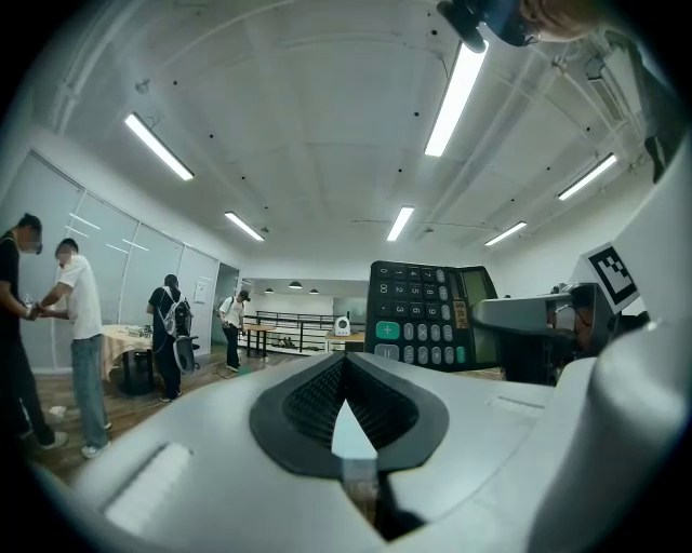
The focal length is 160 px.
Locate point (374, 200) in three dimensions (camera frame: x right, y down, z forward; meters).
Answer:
(0.603, -1.651, 3.434)

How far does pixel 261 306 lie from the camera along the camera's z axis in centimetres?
725.3

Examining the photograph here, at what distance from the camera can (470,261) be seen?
15.060ft

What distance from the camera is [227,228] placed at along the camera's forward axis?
3.713 meters

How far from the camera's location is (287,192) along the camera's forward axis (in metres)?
3.223

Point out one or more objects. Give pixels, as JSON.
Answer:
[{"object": "calculator", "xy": [422, 314]}]

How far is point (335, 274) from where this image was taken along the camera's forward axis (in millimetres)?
4623

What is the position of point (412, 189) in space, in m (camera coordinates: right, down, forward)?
(1.317, -1.724, 2.978)

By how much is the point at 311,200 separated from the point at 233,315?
2.984 m

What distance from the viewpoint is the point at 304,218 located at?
4225mm

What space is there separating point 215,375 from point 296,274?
3.189m

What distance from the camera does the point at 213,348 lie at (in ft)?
11.561

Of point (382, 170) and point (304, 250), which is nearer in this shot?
point (382, 170)

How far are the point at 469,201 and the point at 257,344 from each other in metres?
6.346

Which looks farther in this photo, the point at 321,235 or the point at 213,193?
the point at 321,235

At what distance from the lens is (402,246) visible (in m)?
4.751

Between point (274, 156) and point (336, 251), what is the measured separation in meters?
2.982

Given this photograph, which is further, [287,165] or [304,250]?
[304,250]
